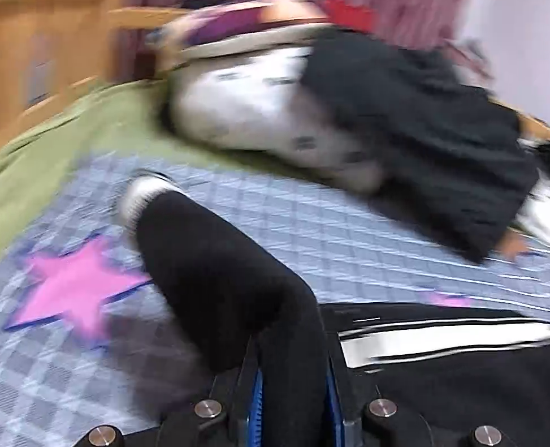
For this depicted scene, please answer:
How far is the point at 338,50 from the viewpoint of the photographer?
0.552m

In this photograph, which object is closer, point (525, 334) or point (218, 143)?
point (525, 334)

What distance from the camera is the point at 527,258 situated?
574mm

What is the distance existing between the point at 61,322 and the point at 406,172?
1.666 ft

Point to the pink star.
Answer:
[73, 284]

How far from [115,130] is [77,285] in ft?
1.473

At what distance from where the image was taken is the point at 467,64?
186.0 cm

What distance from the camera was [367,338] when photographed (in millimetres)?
322

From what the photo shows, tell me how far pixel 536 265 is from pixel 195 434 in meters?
0.737

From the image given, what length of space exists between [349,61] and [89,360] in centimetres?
56.4

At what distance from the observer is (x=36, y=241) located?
1.177 ft

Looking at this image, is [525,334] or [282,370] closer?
[282,370]

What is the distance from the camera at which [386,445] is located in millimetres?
63

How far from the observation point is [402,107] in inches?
20.57

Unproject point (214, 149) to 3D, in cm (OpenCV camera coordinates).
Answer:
(-11.9, -14.6, 66.7)

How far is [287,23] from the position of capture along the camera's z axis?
2.021ft

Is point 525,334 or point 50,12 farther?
point 50,12

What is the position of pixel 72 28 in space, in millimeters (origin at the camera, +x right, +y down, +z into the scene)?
(-499, -489, 651)
